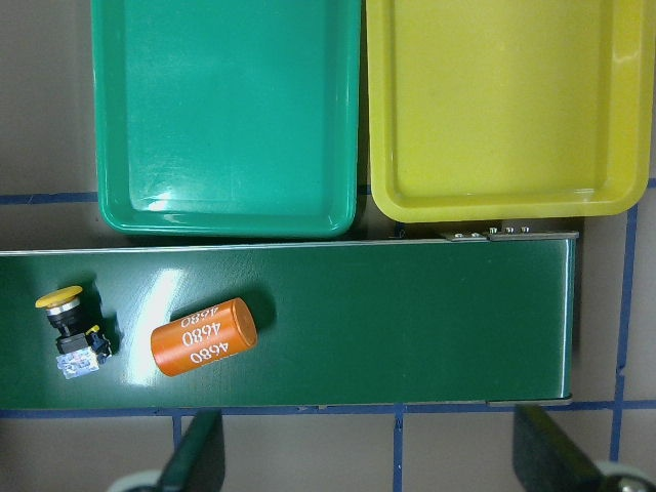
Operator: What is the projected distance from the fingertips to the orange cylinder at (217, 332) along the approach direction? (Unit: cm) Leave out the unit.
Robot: 24.4
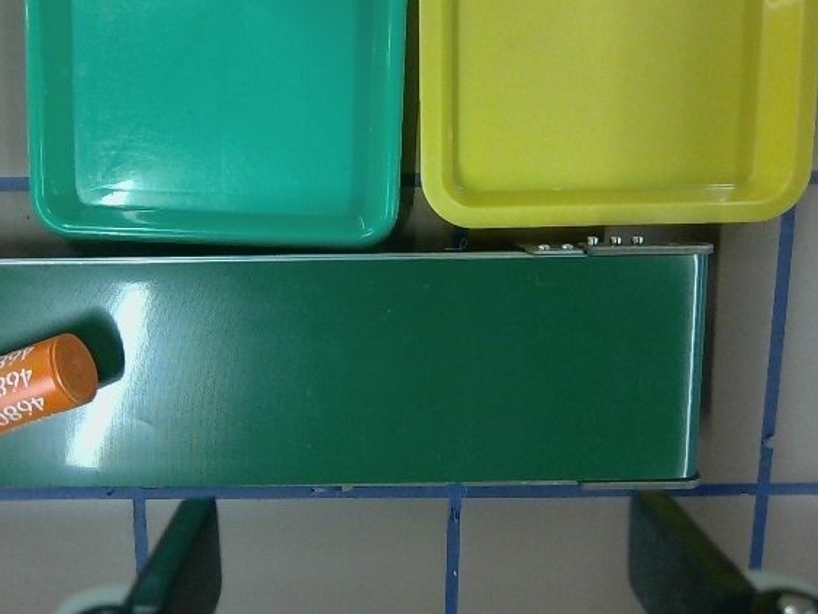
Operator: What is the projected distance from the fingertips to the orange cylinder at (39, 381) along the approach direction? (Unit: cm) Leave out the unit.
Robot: 24.3
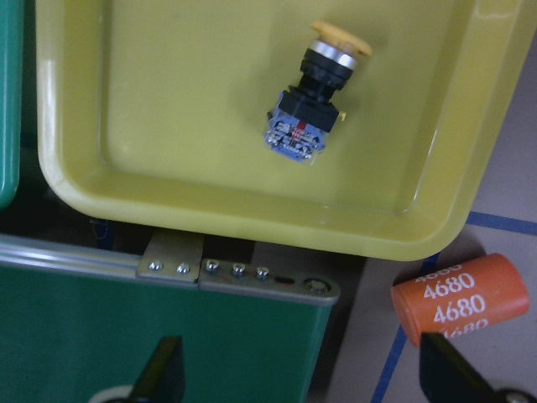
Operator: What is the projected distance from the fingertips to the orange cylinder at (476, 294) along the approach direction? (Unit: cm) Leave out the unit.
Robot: 10.8
